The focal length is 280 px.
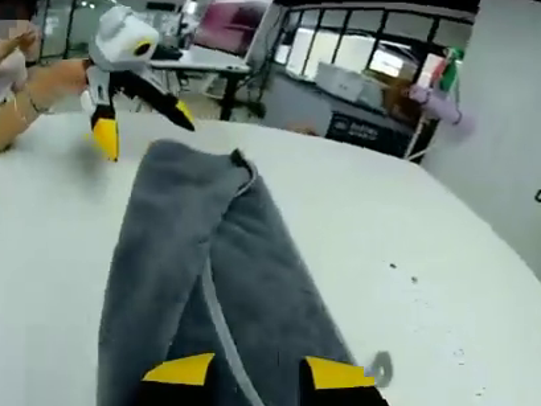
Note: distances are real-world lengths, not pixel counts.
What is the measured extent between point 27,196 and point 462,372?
532mm

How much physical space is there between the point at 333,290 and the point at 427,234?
11.21 inches

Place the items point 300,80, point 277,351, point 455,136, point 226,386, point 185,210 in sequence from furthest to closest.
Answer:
point 300,80 → point 455,136 → point 185,210 → point 277,351 → point 226,386

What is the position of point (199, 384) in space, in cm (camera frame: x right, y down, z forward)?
(-2.2, 5.8, 7.4)

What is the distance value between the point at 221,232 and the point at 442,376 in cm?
26.4

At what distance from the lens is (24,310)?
0.462 feet

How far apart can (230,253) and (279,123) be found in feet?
8.731

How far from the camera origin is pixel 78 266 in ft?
0.645

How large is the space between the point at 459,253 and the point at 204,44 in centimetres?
88.4

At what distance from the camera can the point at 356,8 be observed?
13.445ft

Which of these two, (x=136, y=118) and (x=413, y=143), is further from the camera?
(x=413, y=143)

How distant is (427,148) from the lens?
7.731ft

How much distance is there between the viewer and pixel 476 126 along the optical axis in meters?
1.923

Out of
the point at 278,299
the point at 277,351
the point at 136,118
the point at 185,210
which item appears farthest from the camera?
the point at 136,118

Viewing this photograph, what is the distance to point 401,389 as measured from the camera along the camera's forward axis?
0.176 metres

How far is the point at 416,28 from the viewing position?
10.053 feet

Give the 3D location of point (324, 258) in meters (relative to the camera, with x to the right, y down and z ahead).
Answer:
(0.061, 0.061, 0.303)

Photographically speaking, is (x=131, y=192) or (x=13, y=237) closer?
(x=13, y=237)

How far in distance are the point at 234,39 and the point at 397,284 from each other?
708 mm

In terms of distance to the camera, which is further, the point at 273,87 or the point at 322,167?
the point at 273,87

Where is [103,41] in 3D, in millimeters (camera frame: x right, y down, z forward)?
(-193, -201, 251)

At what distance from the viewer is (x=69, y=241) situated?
0.216 meters

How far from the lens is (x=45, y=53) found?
4088mm
